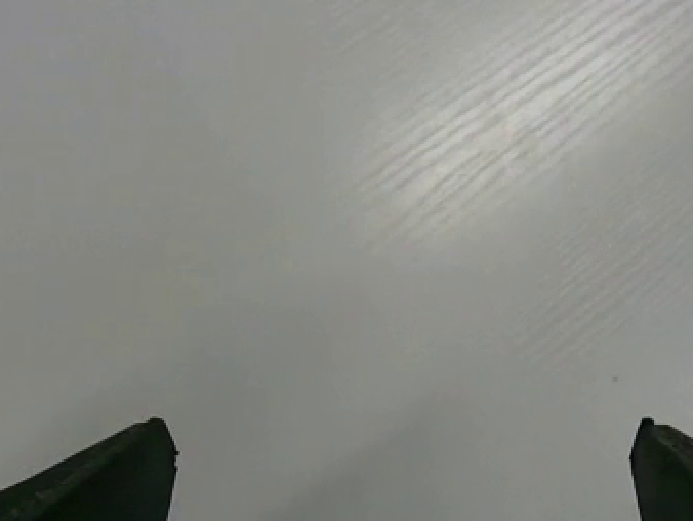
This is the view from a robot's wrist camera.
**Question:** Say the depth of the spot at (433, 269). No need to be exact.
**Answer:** Roughly 0.32 meters.

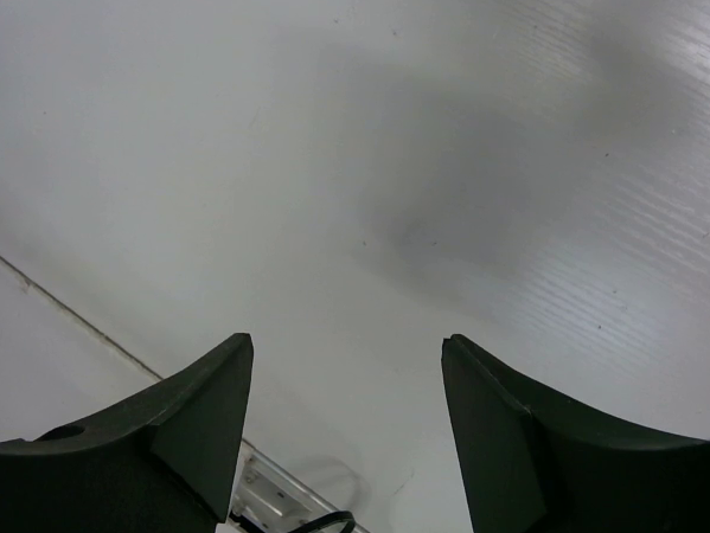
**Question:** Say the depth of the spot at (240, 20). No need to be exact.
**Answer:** Roughly 0.25 meters.

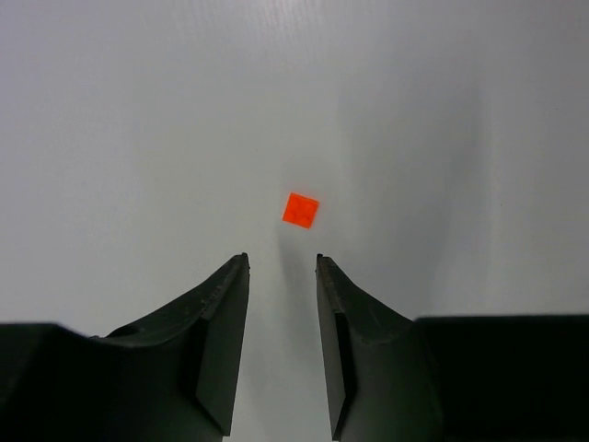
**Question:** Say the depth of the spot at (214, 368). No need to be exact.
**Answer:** Roughly 0.09 meters.

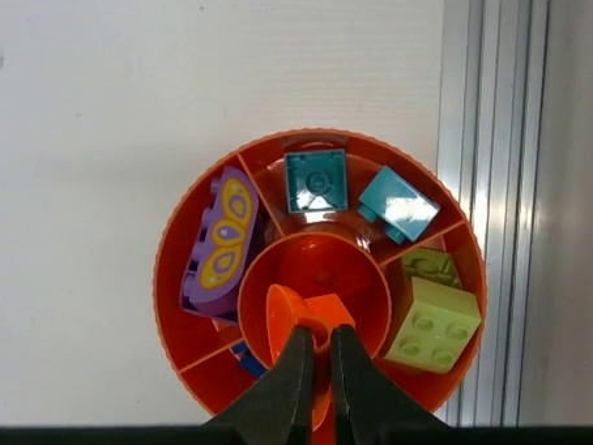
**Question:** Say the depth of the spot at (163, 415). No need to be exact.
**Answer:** Roughly 0.33 meters.

